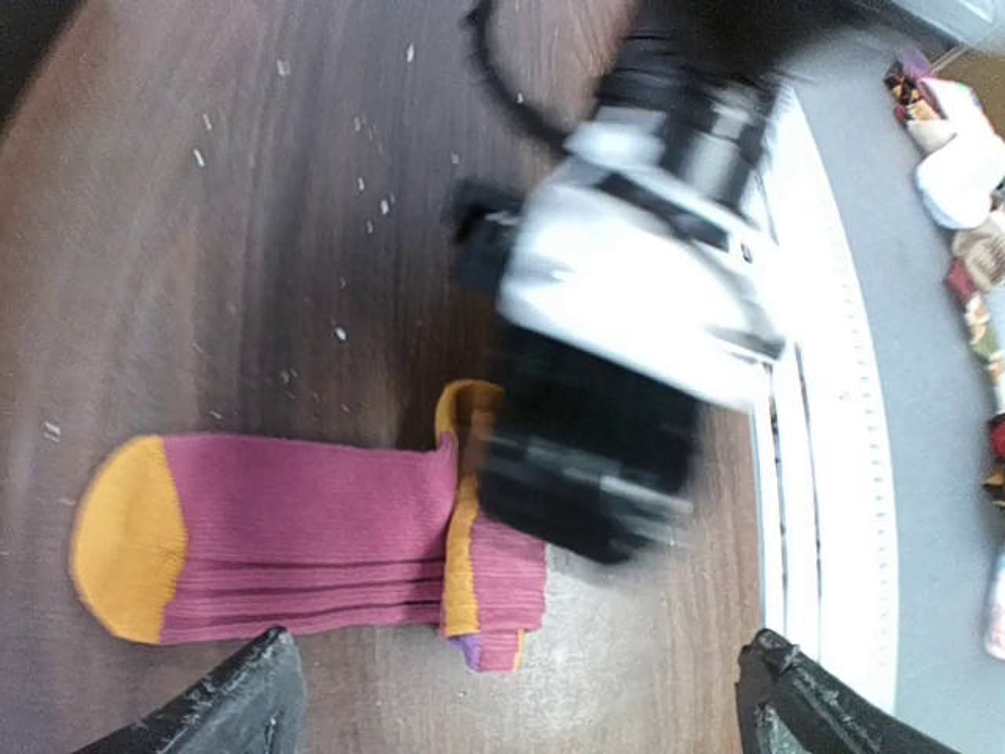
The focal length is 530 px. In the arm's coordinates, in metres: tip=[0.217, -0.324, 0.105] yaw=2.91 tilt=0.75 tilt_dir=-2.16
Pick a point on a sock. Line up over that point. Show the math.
Sock: pixel (211, 538)
Spot straight below the gripper: (454, 616)
Offset right in the picture ≈ -0.082 m
Offset up in the picture ≈ 0.019 m
Picture right, in the arm's axes = (cos(yaw), sin(yaw)) = (cos(2.91), sin(2.91)) = (-0.973, 0.230)
Picture up, in the arm's axes = (-sin(yaw), cos(yaw)) = (-0.230, -0.973)
Move = offset right × picture right + offset up × picture up = -0.082 × (-0.973, 0.230) + 0.019 × (-0.230, -0.973) = (0.075, -0.037) m
Goal = tip + move = (0.217, -0.324) + (0.075, -0.037) = (0.292, -0.361) m
Distance to move = √(0.075² + (-0.037)²) = 0.084 m
Lined up to begin with (within 0.02 m)? 0.084 ≥ 0.02, so no
